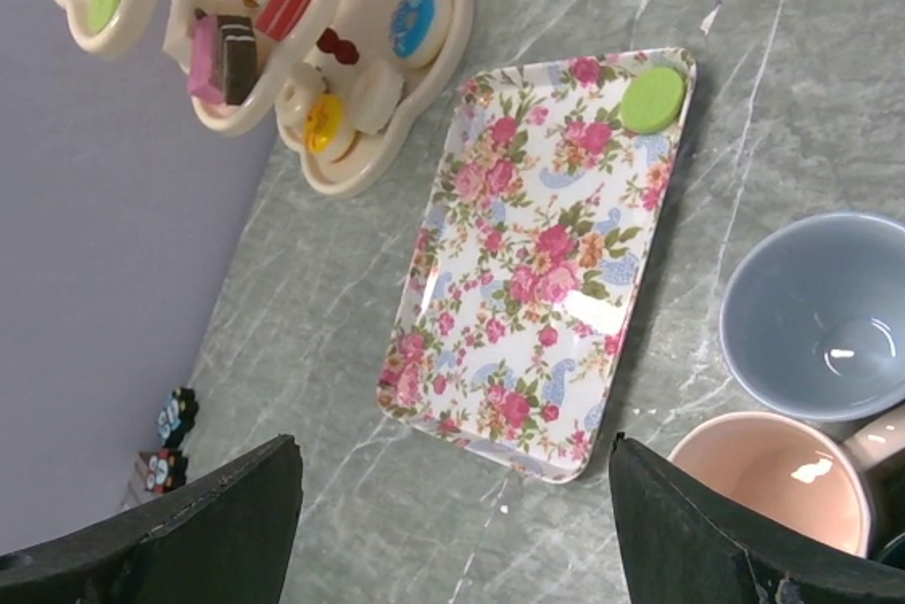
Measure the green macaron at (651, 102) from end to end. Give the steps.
Actual size ≈ 4.6 cm
Opposite edges: (636, 132), (669, 68)
Size in pixels = √((669 − 636)² + (132 − 68)²) = 72 px
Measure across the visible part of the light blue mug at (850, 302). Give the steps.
Actual size ≈ 8.4 cm
Opposite edges: (819, 420), (874, 215)
Size in pixels = √((874 − 819)² + (420 − 215)²) = 212 px
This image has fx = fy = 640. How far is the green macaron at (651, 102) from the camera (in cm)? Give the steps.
Distance from the camera = focal length × actual size ÷ size in pixels = 640 × 4.6 ÷ 72 = 40.9 cm
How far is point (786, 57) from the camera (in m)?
0.377
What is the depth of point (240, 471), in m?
0.117
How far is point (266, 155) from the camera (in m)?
0.802
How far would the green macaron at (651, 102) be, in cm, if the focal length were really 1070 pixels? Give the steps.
Distance from the camera = focal length × actual size ÷ size in pixels = 1070 × 4.6 ÷ 72 = 68.4 cm
